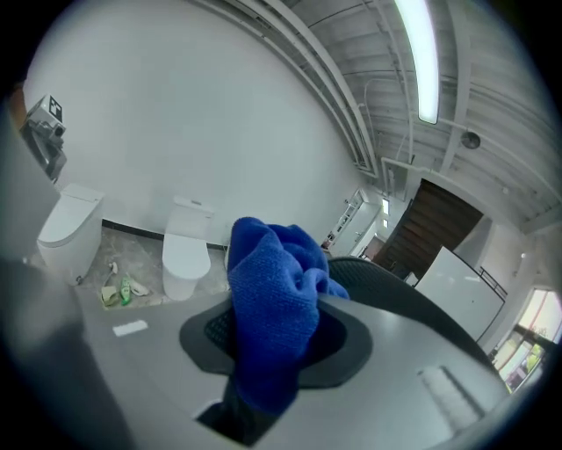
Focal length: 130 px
Seen from the camera, the point at [391, 246] lies at a depth of 2.87m.
Seen from the camera, the point at [235, 142] lies at a depth of 1.29m.
Seen from the camera, the point at [344, 177] lies at a depth of 2.56m.
Seen from the camera, the point at [360, 199] lies at a depth of 3.67m.
Seen from the camera, the point at [352, 170] lies at a depth of 2.61m.
Seen from the camera, the point at [216, 206] lies at a depth of 1.54m.
In camera coordinates, the point at [170, 153] has a depth of 1.00m.
